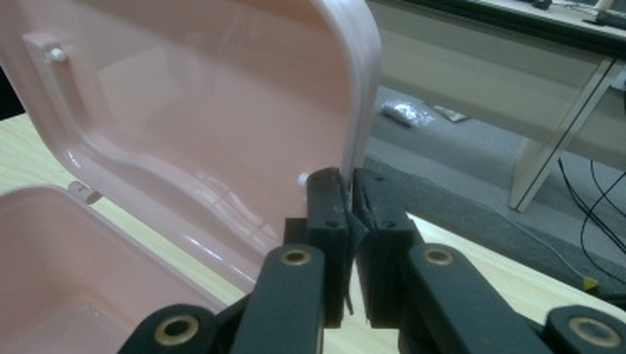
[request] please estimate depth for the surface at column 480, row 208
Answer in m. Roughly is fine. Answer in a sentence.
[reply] The surface at column 480, row 208 appears at a camera distance of 1.51 m.
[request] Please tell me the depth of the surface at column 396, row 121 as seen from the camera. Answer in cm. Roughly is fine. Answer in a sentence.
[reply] The estimated depth of the surface at column 396, row 121 from the camera is 203 cm.
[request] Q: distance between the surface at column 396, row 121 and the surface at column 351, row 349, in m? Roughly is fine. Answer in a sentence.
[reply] The vector from the surface at column 396, row 121 to the surface at column 351, row 349 has a length of 1.82 m.
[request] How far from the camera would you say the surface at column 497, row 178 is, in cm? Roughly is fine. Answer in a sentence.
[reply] Seen from the camera, the surface at column 497, row 178 lies at a depth of 171 cm.
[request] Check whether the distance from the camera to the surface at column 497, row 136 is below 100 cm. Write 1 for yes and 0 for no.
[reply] 0
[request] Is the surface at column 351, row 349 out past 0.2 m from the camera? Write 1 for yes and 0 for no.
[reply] 1
